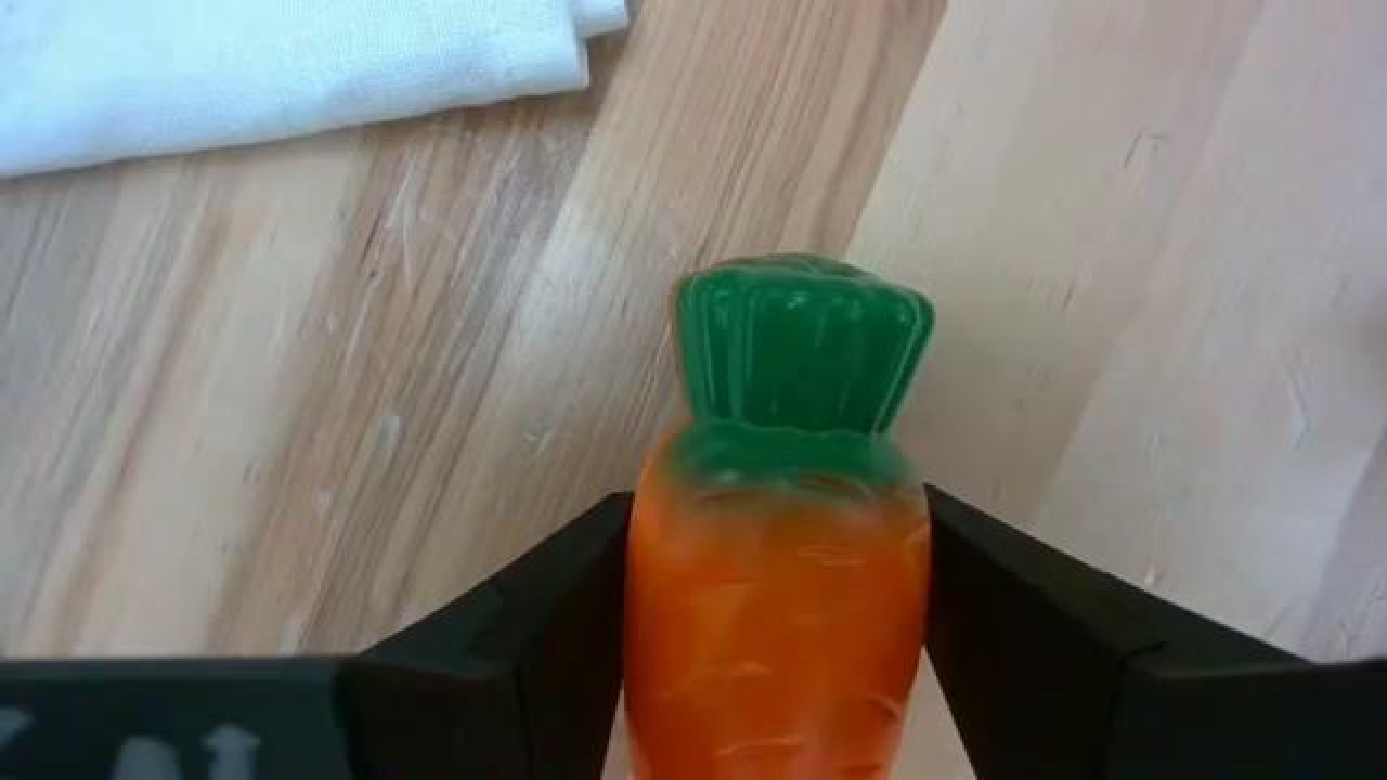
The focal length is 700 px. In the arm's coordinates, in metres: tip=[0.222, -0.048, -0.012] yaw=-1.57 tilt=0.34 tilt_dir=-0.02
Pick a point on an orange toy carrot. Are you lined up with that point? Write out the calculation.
Orange toy carrot: pixel (779, 586)
Where the gripper would land: (765, 520)
Offset right in the image ≈ -0.001 m
Offset up in the image ≈ -0.002 m
Image right, in the arm's axes = (cos(yaw), sin(yaw)) = (cos(-1.57), sin(-1.57)) = (0.001, -1.000)
Image up, in the arm's axes = (-sin(yaw), cos(yaw)) = (1.000, 0.001)
Move = offset right · image right + offset up · image up = -0.001 · (0.001, -1.000) + (-0.002) · (1.000, 0.001) = (-0.002, 0.001) m
Target = tip + move = (0.222, -0.048) + (-0.002, 0.001) = (0.220, -0.047) m
Length of the move = √((-0.002)² + 0.001²) = 0.002 m
Lined up (within 0.02 m)? 0.002 < 0.02, so yes
